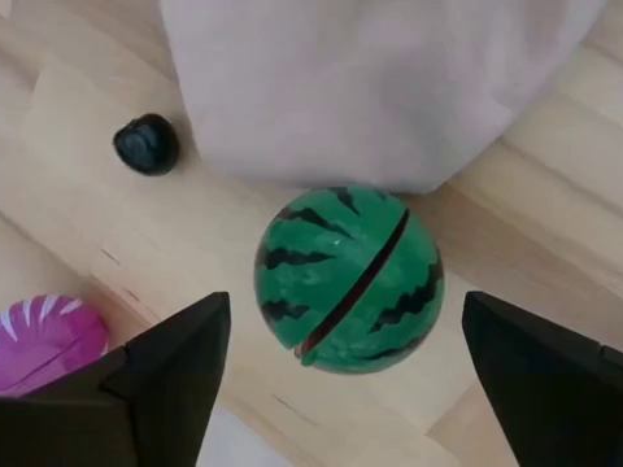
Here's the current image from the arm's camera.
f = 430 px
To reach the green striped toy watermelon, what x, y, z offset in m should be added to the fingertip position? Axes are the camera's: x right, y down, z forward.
0.000, -0.010, 0.013

